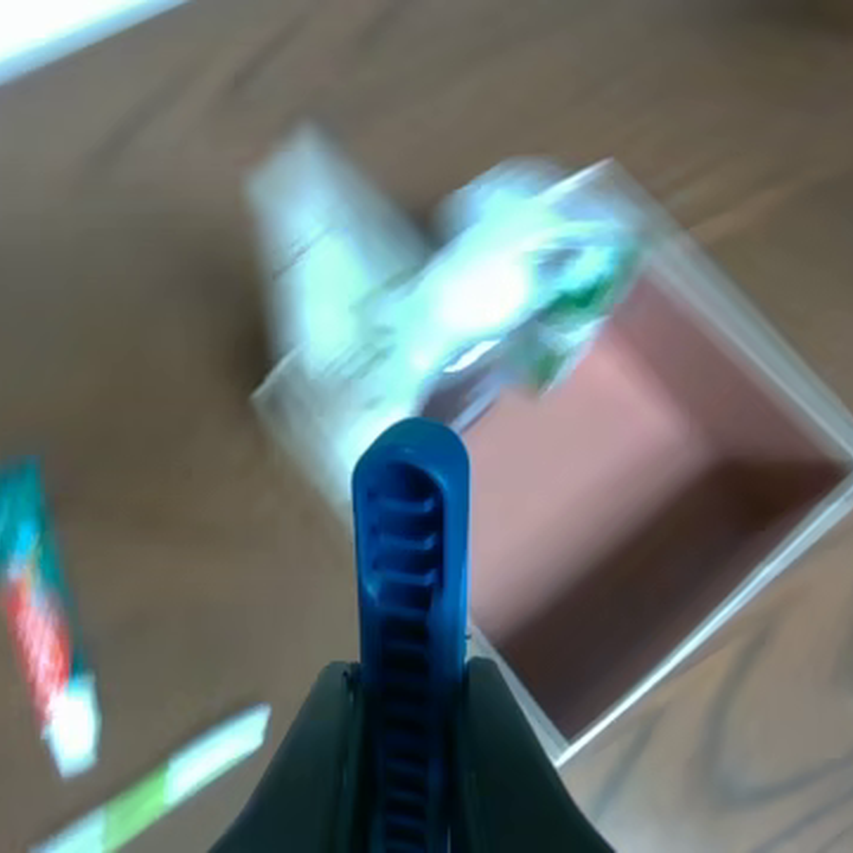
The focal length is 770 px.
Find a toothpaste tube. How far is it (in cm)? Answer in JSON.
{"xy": [10, 494], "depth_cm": 38.9}
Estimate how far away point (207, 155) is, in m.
0.47
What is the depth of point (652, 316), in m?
0.39
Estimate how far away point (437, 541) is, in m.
0.07
